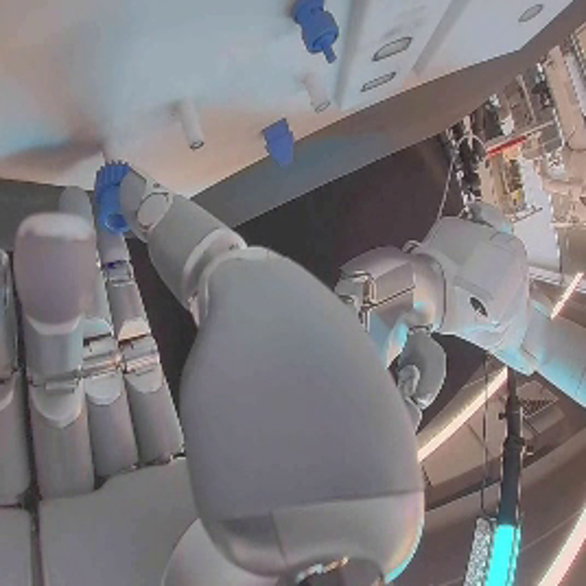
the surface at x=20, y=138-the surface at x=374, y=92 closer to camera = surface at x=20, y=138
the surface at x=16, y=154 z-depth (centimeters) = 7.5
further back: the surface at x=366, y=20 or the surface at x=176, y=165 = surface at x=176, y=165
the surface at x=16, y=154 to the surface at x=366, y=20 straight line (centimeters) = 15.5
